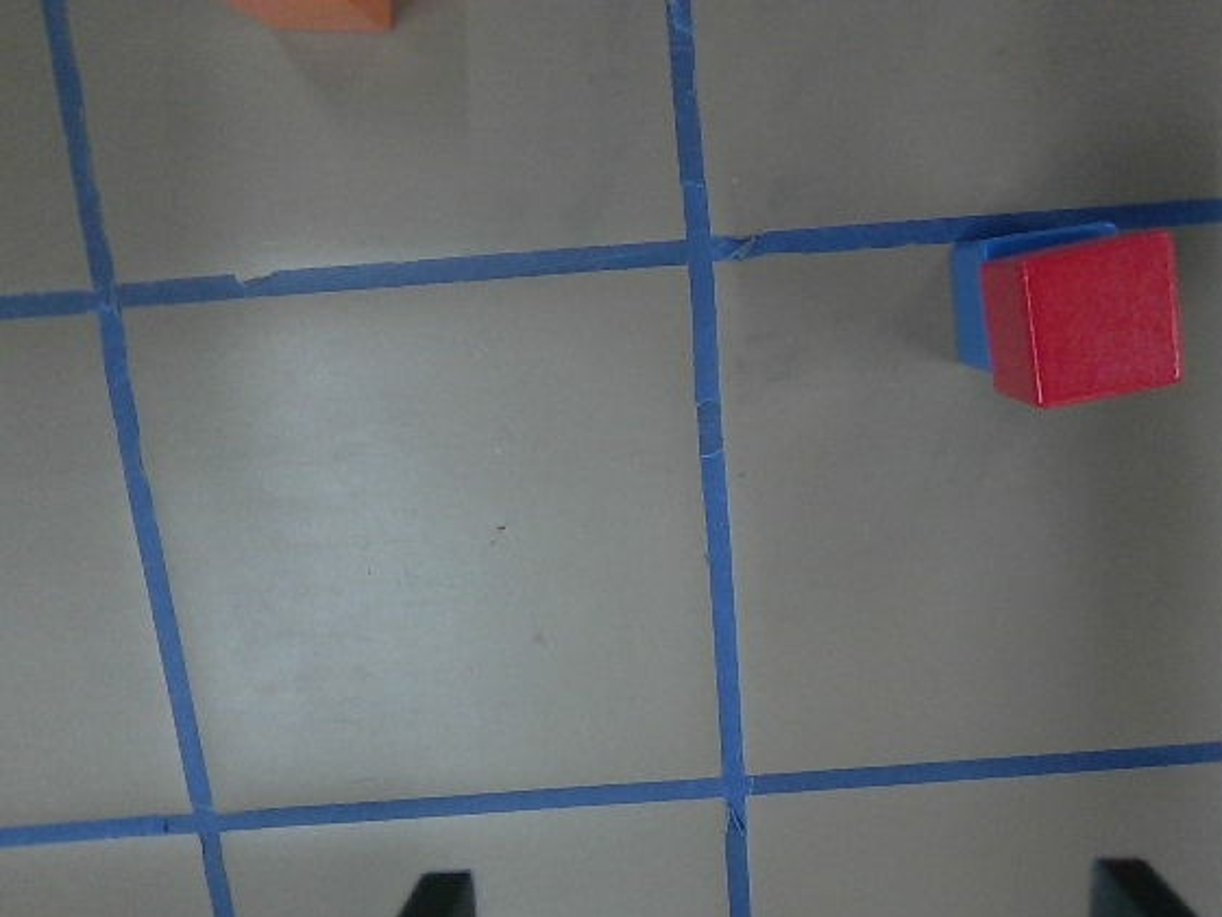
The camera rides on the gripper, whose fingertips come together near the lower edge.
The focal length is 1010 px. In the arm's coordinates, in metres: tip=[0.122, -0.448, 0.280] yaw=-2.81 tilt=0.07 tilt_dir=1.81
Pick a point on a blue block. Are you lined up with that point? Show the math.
Blue block: at (966, 266)
Going straight down, the gripper lands at: (735, 551)
Gap right in the picture ≈ 0.091 m
Gap up in the picture ≈ 0.117 m
Picture right, in the arm's axes = (cos(yaw), sin(yaw)) = (cos(-2.81), sin(-2.81)) = (-0.946, -0.326)
Picture up, in the arm's axes = (-sin(yaw), cos(yaw)) = (0.326, -0.946)
Move = gap right × picture right + gap up × picture up = 0.091 × (-0.946, -0.326) + 0.117 × (0.326, -0.946) = (-0.048, -0.140) m
New position = tip + move = (0.122, -0.448) + (-0.048, -0.140) = (0.074, -0.588) m
Length of the move = √((-0.048)² + (-0.140)²) = 0.148 m
Lined up (within 0.02 m)? 0.148 ≥ 0.02, so no
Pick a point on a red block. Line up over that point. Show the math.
Red block: at (1081, 314)
Going straight down, the gripper lands at: (735, 551)
Gap right in the picture ≈ 0.111 m
Gap up in the picture ≈ 0.095 m
Picture right, in the arm's axes = (cos(yaw), sin(yaw)) = (cos(-2.81), sin(-2.81)) = (-0.946, -0.326)
Picture up, in the arm's axes = (-sin(yaw), cos(yaw)) = (0.326, -0.946)
Move = gap right × picture right + gap up × picture up = 0.111 × (-0.946, -0.326) + 0.095 × (0.326, -0.946) = (-0.074, -0.126) m
New position = tip + move = (0.122, -0.448) + (-0.074, -0.126) = (0.048, -0.574) m
Length of the move = √((-0.074)² + (-0.126)²) = 0.146 m
Lined up already (within 0.02 m)? 0.146 ≥ 0.02, so no
